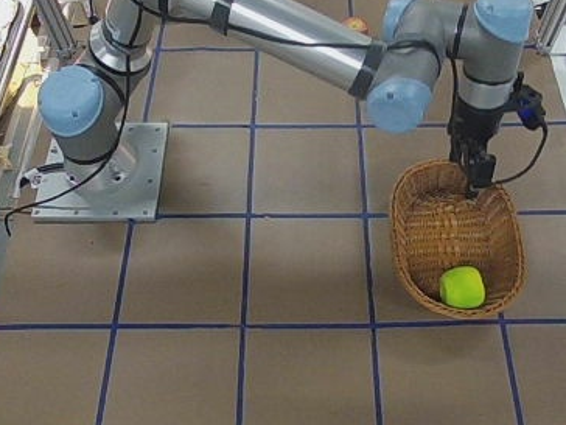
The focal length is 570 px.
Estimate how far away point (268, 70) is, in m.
1.391
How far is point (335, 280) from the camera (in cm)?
111.1
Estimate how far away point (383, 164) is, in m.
1.250
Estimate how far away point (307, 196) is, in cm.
121.0
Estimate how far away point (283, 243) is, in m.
1.152
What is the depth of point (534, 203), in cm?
119.1
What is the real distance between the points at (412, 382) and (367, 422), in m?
0.109
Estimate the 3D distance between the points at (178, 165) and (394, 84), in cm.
67.1
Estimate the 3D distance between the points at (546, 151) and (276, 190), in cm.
60.5
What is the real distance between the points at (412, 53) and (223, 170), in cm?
60.9
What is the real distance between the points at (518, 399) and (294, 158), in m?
0.661
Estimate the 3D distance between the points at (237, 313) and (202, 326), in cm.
6.7
